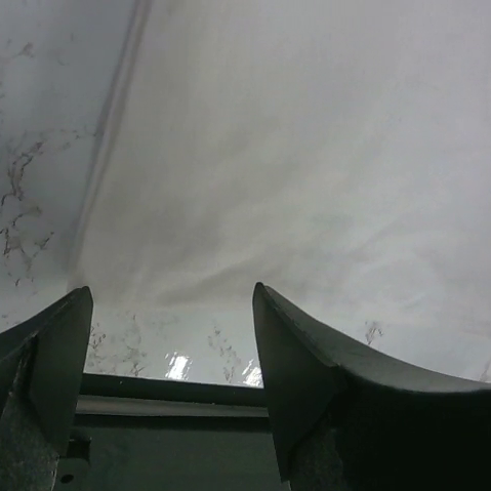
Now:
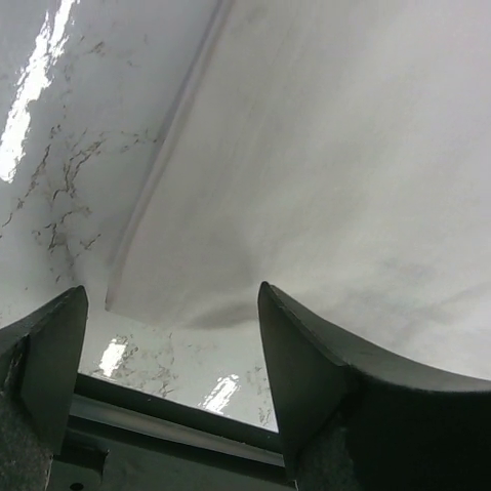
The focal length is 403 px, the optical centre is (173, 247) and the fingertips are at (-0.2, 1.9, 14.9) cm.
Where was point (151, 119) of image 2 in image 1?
[88, 114]
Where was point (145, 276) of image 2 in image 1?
[102, 265]
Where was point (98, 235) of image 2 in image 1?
[52, 233]
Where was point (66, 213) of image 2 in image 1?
[16, 217]
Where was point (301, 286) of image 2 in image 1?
[248, 253]
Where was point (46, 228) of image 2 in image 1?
out of view
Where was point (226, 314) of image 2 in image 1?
[183, 289]
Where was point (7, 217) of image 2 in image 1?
out of view
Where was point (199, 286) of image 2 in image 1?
[154, 267]
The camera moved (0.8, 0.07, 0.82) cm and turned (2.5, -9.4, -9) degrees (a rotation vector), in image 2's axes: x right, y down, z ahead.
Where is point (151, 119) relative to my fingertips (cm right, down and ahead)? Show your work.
Match in image 1: (88, 114)
Lens distortion: small
Without the rotation = (88, 114) rotated by (-2.5, 9.4, 9) degrees = (175, 129)
Shift in x = 175 - 151 = 24 px
Pixels from centre = 175 - 173 = 2 px
Depth = (focal length * move right - pixels from centre * move ahead) / shift = (403 * 0.8 - 2 * 0.82) / 24 = (322.4 - 1.64) / 24 = 320.76 / 24 = 13.4 cm
Right of the camera = (x - centre x) * depth / focal length = (151 - 173) * 13.4 / 403 = -0.7 cm
Down from the camera = (y - centre y) * depth / focal length = (119 - 247) * 13.4 / 403 = -4.3 cm
From the fingertips = (right, down, depth) - fingertips = (-0.7, -4.3, 13.4) - (-0.2, 1.9, 14.9) = (-0.5, -6.2, -1.5) cm
Between the fingers? no
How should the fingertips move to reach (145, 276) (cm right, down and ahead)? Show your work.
Match in image 1: (102, 265)
Lens distortion: small
Without the rotation = (102, 265) rotated by (-2.5, 9.4, 9) degrees = (165, 276)
Shift in x = 165 - 145 = 20 px
Pixels from centre = 165 - 173 = -8 px
Depth = (focal length * move right - pixels from centre * move ahead) / shift = (403 * 0.8 - (-8) * 0.82) / 20 = (322.4 - (-6.56)) / 20 = 328.96 / 20 = 16.4 cm
Right of the camera = (x - centre x) * depth / focal length = (145 - 173) * 16.4 / 403 = -1.1 cm
Down from the camera = (y - centre y) * depth / focal length = (276 - 247) * 16.4 / 403 = 1.2 cm
From the fingertips = (right, down, depth) - fingertips = (-1.1, 1.2, 16.4) - (-0.2, 1.9, 14.9) = (-0.9, -0.7, 1.5) cm
Between the fingers? maybe
